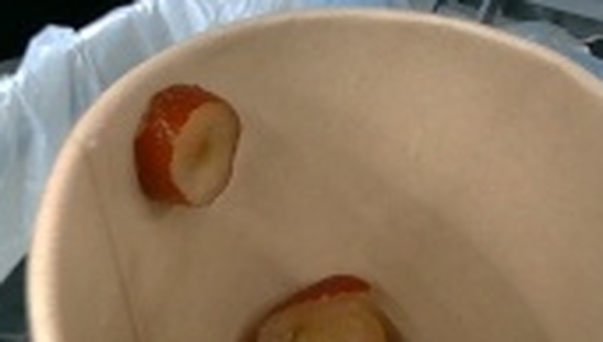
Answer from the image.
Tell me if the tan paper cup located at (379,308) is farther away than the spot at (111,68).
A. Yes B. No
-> B.
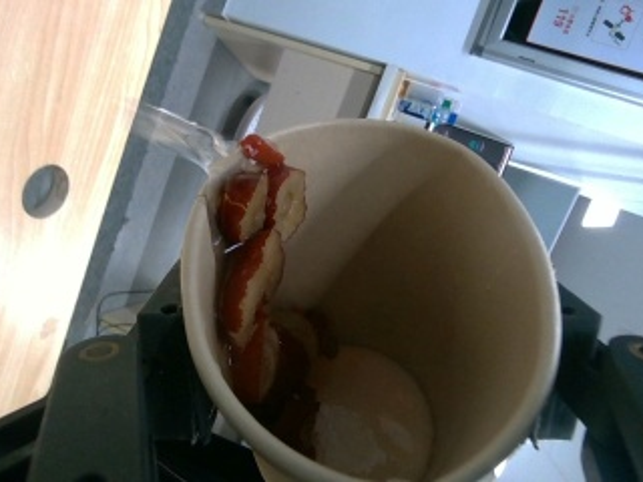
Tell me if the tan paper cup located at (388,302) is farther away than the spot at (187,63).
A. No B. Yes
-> A.
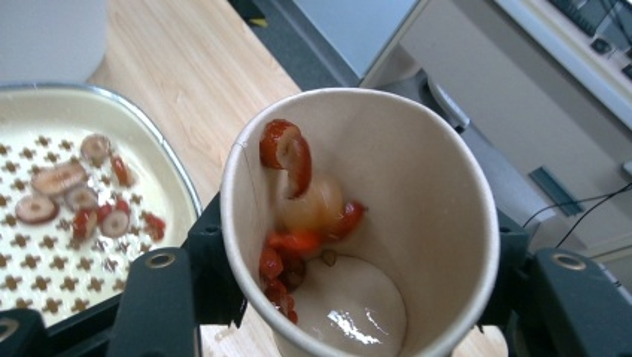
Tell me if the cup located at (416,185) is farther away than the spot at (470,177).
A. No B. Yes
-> B.
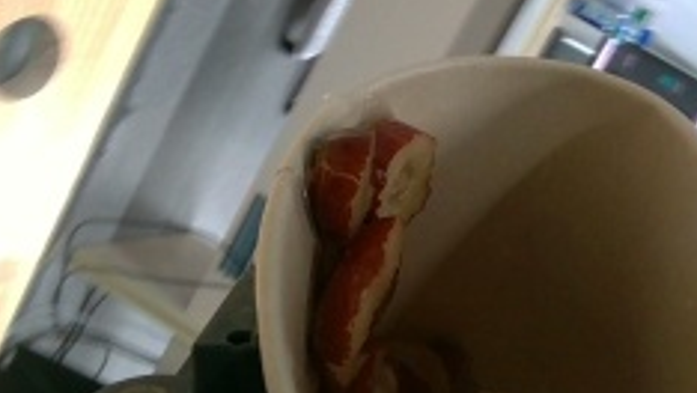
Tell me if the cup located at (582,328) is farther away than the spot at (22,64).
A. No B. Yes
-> A.
